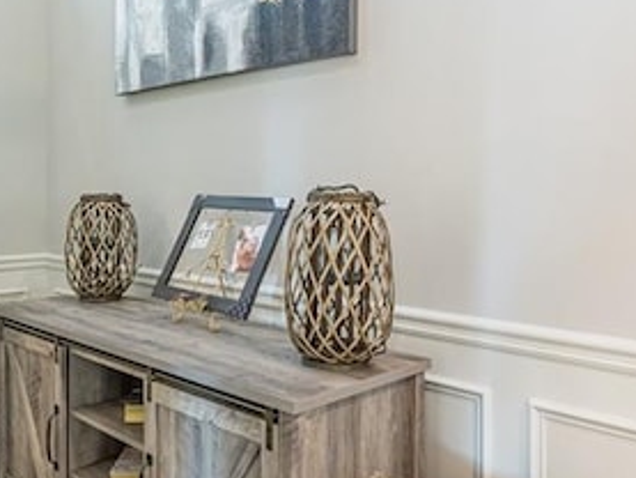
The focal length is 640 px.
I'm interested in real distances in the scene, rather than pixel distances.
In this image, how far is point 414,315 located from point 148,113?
146 cm

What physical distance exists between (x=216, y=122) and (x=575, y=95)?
1267 millimetres

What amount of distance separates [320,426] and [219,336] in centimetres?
53

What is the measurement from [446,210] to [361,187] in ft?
0.92

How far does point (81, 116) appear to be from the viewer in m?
2.98

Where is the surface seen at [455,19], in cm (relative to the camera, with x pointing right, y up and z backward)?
(34, 56, -162)

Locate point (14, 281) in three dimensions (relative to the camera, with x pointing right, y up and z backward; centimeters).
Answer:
(-155, -21, -319)

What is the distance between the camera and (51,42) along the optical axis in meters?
3.17

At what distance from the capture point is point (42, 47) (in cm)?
318

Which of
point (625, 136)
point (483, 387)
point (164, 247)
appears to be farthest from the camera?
point (164, 247)

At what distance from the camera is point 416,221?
5.73 ft

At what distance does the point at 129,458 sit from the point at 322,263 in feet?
3.17

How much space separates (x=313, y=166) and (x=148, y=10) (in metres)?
1.08

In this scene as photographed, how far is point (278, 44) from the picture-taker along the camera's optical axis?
1.98 metres

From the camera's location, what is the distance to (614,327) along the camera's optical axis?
4.70 ft

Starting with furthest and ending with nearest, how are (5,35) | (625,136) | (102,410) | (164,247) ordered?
(5,35), (164,247), (102,410), (625,136)

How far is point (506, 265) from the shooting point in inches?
62.4

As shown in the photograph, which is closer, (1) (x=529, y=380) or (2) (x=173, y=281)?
(1) (x=529, y=380)

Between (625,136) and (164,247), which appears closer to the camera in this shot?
(625,136)

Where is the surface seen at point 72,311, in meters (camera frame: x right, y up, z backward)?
(-0.83, -0.24, -2.14)

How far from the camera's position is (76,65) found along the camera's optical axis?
301 cm

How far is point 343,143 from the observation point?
1.89m
